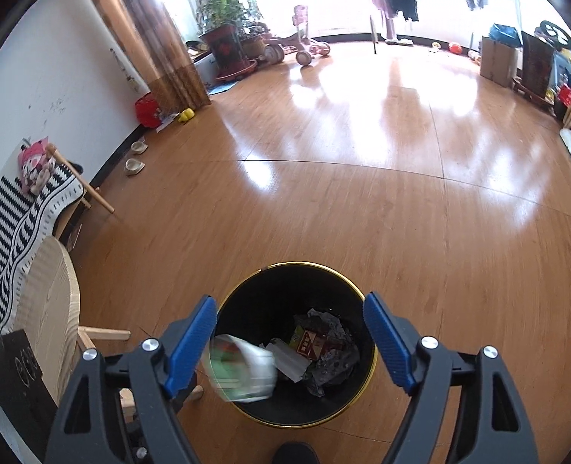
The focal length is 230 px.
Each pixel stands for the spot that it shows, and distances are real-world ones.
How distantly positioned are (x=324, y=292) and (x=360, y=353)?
0.533ft

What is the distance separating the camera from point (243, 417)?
0.441 m

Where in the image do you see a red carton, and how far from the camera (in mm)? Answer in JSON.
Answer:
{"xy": [314, 344], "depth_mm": 464}

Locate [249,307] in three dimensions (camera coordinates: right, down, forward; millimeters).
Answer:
(-64, 134, 395)

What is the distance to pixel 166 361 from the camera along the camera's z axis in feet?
0.223

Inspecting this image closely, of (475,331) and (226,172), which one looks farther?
(226,172)

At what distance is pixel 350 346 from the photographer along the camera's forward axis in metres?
0.441

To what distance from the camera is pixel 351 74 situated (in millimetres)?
1310

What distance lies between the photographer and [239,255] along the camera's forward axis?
0.714 m

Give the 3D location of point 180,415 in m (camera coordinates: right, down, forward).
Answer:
(-0.315, 0.534, 0.465)

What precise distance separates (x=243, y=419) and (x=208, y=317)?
1.804ft

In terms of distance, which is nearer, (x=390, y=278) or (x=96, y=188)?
(x=390, y=278)

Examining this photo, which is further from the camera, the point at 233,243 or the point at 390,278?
the point at 233,243

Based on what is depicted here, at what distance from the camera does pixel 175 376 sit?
0.214ft

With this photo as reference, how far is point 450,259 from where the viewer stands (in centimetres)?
51.4

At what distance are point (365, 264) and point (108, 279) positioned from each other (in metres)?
1.111

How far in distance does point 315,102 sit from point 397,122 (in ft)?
1.630

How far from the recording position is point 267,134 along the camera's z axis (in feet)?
3.517

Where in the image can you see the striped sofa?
[22,214]
